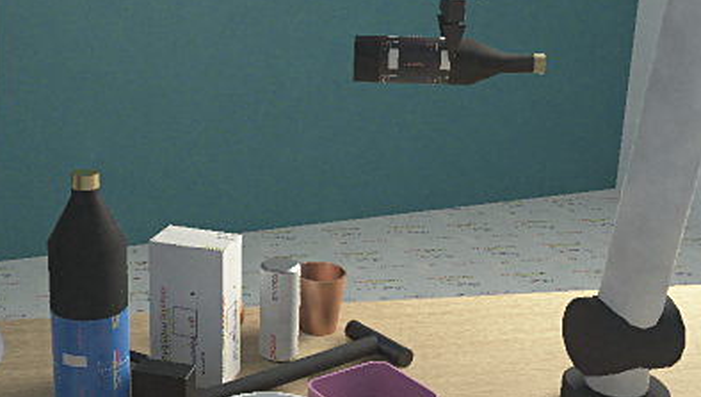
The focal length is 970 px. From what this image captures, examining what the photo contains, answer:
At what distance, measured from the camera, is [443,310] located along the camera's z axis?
59.12 inches

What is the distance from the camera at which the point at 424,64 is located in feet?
5.069

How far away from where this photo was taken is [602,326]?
3.822ft

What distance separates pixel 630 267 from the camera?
3.753 feet

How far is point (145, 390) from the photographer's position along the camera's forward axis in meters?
1.095

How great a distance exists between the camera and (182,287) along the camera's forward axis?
119.0 centimetres

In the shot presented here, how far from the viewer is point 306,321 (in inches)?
54.49

